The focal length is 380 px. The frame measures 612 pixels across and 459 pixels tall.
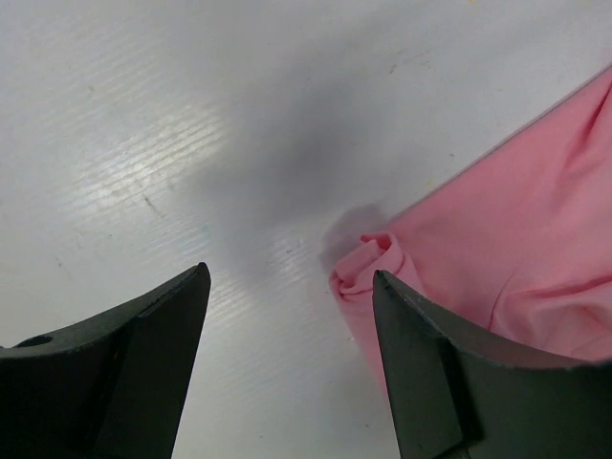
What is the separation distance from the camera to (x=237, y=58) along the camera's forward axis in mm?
206

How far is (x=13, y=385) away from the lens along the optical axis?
5.2cm

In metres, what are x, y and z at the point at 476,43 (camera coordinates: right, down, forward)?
(0.104, -0.114, 0.223)

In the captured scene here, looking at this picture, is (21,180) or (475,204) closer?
(21,180)

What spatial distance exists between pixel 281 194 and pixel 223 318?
9.0cm

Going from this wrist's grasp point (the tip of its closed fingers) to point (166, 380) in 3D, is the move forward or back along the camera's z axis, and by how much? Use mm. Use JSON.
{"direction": "back", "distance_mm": 43}

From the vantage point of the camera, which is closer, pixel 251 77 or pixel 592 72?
pixel 251 77

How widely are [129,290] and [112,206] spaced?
0.05 metres

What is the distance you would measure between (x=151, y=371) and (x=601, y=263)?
312 mm

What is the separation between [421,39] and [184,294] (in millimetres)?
197

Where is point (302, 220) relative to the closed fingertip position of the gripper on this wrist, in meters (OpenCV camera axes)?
(0.005, -0.025, 0.086)

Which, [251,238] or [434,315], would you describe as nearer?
[434,315]

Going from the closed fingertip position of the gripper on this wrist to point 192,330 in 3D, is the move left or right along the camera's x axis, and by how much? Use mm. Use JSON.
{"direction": "left", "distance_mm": 33}

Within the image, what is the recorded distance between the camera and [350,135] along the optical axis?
226 millimetres

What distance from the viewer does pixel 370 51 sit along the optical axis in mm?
215

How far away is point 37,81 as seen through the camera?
0.19 metres

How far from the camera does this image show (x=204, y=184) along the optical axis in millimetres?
220

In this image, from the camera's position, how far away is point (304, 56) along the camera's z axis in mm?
211

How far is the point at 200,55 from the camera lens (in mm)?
203

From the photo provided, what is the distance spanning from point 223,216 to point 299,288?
0.07m

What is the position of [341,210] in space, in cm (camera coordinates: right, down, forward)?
(2.4, -1.3, 23.8)

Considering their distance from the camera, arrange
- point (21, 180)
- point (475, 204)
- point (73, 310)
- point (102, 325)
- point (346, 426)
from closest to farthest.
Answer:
point (102, 325)
point (21, 180)
point (73, 310)
point (475, 204)
point (346, 426)

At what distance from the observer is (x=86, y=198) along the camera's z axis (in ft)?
0.70

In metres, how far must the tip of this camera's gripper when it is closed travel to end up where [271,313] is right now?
0.11

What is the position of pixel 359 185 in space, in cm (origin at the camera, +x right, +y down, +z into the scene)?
(3.4, -2.9, 23.5)

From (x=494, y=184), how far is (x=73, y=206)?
0.857 feet

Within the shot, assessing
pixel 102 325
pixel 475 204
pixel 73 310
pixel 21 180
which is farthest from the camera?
pixel 475 204
